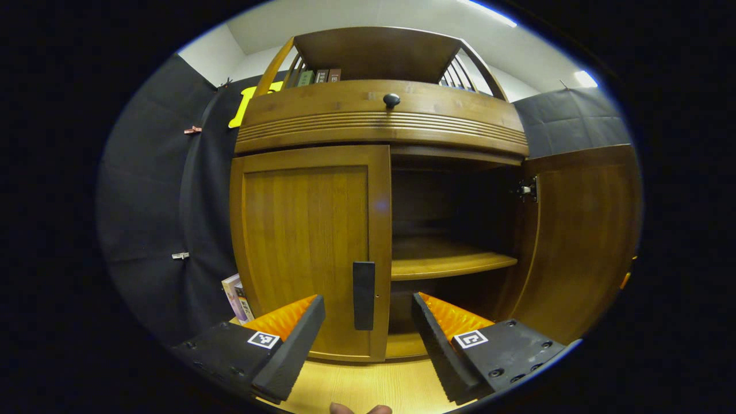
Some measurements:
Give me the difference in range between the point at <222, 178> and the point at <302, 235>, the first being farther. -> 38.8 cm.
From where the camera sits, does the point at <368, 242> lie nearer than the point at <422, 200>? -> Yes.
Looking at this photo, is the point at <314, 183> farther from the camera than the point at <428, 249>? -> No.
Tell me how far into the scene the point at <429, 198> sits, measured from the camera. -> 63.7 cm.
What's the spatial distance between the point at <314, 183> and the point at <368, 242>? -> 13.0 cm.
